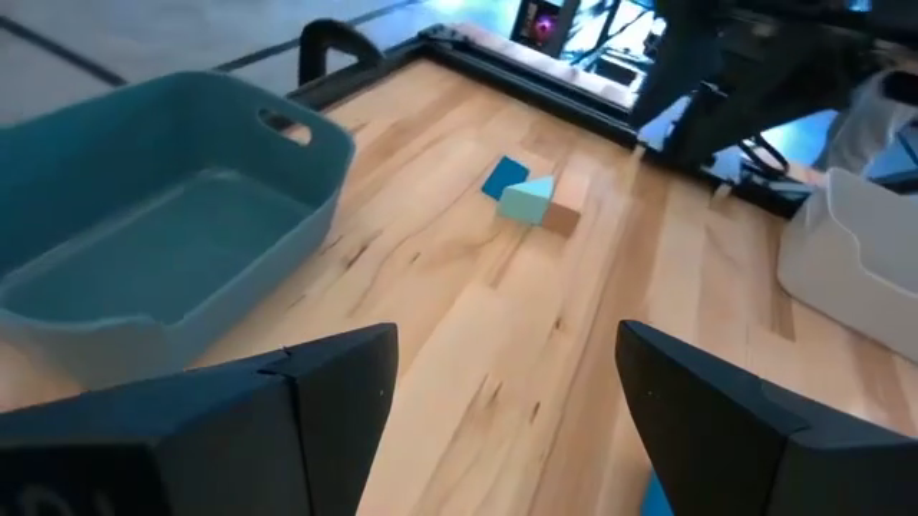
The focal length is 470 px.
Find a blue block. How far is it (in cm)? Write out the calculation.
Pixel: (508, 174)
Edges: (493, 199), (517, 163)
Span in pixels = sqrt((517 - 493)^2 + (199 - 163)^2) = 43 px
True span: about 4.1 cm
Depth = focal length * true span / span in pixels = 470 * 4.1 / 43 = 44.8 cm
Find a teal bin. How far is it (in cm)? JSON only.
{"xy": [167, 202], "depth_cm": 33.2}
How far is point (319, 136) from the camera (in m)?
0.324
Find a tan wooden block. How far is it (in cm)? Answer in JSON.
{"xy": [571, 188], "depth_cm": 44.2}
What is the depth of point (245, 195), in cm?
35.7
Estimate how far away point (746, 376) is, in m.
0.076
